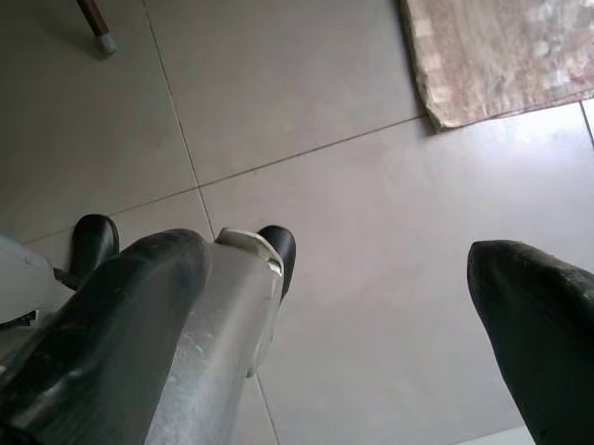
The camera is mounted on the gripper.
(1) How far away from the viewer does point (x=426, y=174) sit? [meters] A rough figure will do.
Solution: 0.63m from the camera.
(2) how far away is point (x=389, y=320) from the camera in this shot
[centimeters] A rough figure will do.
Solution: 64cm.
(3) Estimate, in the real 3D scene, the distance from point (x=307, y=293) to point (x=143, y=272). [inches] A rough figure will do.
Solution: Roughly 23in.
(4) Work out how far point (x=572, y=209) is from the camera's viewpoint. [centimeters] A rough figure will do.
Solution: Maybe 62cm.
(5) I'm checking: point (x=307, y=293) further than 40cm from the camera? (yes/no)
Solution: Yes
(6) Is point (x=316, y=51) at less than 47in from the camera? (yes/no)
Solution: Yes
